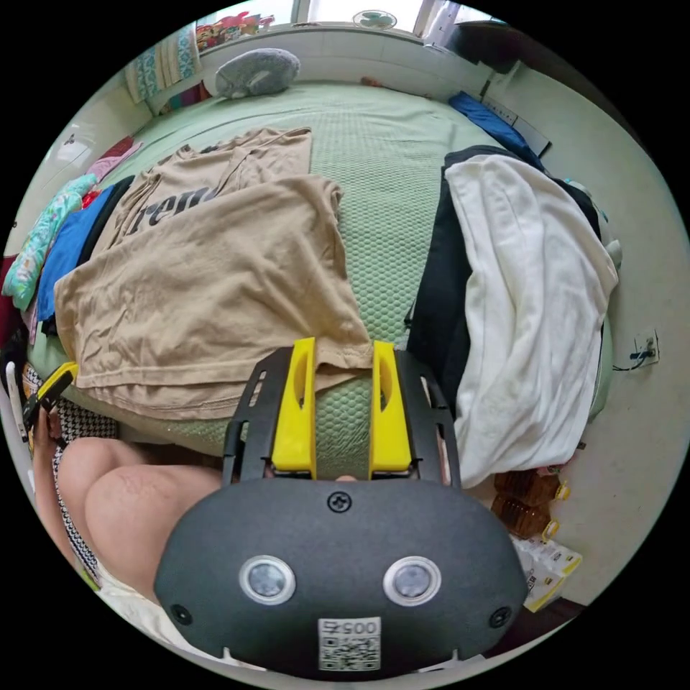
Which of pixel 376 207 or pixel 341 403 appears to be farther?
pixel 376 207

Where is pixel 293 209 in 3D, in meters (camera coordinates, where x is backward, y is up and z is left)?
(-0.159, 0.131, 0.050)

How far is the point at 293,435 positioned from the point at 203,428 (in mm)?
139

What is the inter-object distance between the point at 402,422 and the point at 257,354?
0.123m

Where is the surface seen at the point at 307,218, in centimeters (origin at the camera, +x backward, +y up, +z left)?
(-15.5, 11.6, 3.5)

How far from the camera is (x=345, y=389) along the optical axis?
15.5cm

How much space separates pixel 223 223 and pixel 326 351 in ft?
0.550

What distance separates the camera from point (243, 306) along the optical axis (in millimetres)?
150

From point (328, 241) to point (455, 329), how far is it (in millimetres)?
122

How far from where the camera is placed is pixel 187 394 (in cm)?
14.0

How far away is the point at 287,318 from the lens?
15.3 centimetres

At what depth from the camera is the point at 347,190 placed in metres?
0.189

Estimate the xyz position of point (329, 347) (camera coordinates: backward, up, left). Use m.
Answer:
(-0.154, 0.001, 0.013)

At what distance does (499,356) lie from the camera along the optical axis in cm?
8.5

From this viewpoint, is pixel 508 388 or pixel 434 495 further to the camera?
pixel 508 388

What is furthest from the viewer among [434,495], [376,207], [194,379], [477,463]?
[376,207]

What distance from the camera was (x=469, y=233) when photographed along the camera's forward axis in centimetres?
11.2

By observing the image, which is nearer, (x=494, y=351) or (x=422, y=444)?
(x=422, y=444)

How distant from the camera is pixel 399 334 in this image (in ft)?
0.536

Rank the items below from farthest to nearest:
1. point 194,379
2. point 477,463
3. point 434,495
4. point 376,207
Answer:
point 376,207 > point 194,379 > point 477,463 > point 434,495

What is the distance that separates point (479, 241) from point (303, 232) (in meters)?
0.138

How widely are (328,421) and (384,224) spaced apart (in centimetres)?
19.6

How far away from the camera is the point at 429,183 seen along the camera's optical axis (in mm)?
204
